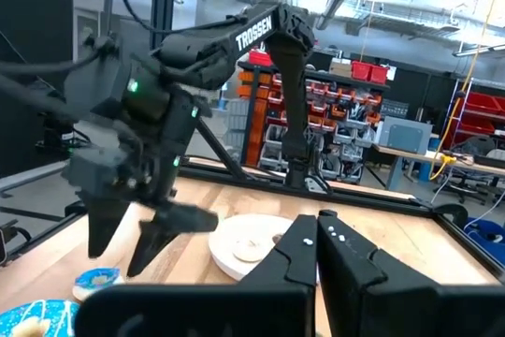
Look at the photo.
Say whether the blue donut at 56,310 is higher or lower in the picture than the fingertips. Lower.
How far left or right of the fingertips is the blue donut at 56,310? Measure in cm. Left: 21.6 cm.
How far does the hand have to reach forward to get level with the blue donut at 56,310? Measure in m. Roughly 0.110 m.
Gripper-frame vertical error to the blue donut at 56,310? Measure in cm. Down: 15.6 cm.
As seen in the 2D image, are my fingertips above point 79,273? Yes.
